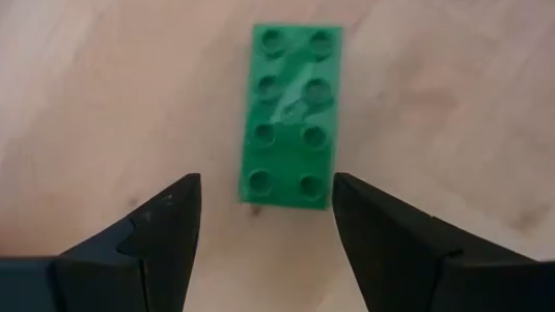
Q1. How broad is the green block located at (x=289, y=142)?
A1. 0.030 meters

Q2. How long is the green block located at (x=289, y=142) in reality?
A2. 0.062 meters

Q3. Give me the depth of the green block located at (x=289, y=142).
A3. 0.115 meters

